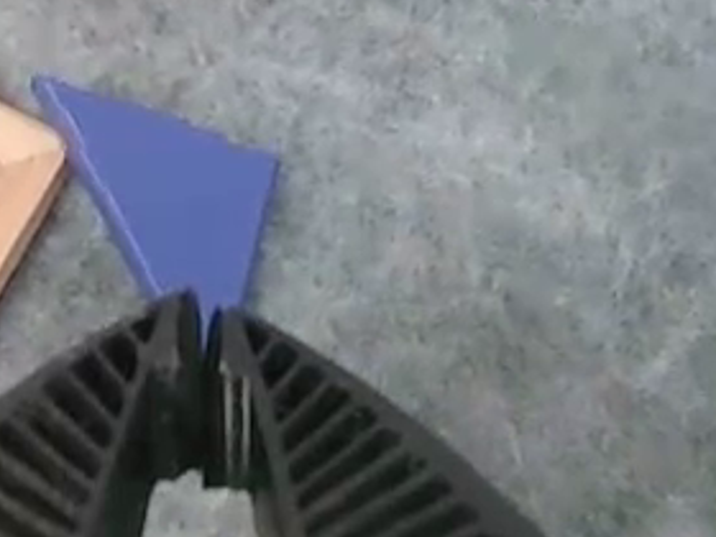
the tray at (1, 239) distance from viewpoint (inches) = 8
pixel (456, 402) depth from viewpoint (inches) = 9
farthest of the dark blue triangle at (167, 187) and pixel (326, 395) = dark blue triangle at (167, 187)
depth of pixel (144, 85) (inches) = 9
